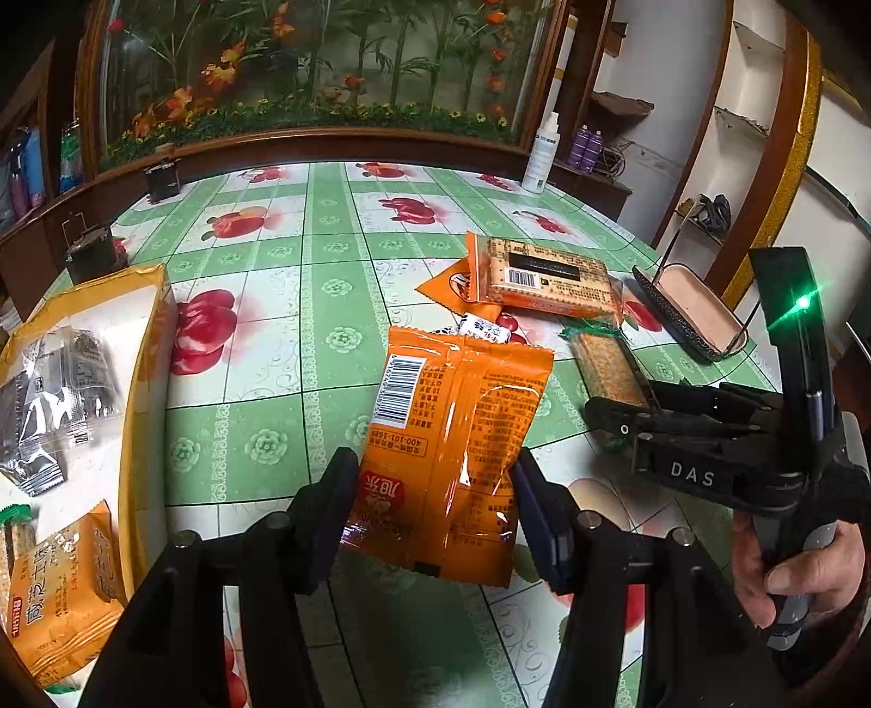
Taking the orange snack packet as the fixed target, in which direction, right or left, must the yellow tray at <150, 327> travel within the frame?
Right
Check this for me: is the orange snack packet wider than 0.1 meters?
No
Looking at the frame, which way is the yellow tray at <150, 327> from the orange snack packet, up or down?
Up
